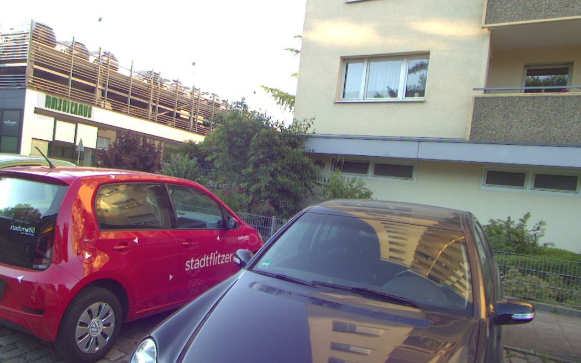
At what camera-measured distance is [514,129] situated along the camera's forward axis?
11137mm

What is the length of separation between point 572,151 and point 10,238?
1072cm

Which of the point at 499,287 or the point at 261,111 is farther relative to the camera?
the point at 261,111

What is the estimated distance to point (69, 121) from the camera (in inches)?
1131

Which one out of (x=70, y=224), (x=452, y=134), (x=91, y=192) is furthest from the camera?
(x=452, y=134)

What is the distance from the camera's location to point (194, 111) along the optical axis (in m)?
40.2

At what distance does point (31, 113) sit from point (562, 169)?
87.9 feet

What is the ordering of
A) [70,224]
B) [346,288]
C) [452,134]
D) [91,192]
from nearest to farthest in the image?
[70,224], [91,192], [346,288], [452,134]

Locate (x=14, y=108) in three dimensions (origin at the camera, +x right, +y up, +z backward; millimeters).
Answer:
(-16904, 4348, -26209)

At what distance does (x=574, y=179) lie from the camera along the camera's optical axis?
36.2ft

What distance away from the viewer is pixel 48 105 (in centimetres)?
2722

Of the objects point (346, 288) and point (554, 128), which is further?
point (554, 128)

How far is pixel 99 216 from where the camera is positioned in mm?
3338

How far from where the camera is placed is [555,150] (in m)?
10.5

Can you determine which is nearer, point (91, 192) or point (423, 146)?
point (91, 192)

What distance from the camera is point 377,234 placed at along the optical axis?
320 centimetres

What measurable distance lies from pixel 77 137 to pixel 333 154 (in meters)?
22.9

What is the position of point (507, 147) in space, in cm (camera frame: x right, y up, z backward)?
(476, 70, -1086)

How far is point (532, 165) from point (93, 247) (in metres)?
9.94

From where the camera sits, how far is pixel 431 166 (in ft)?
40.3

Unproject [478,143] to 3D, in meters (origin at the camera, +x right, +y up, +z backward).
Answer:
(4.24, 0.82, -11.08)

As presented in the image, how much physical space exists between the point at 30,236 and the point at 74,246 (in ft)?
1.10

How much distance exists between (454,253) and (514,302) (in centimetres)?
92
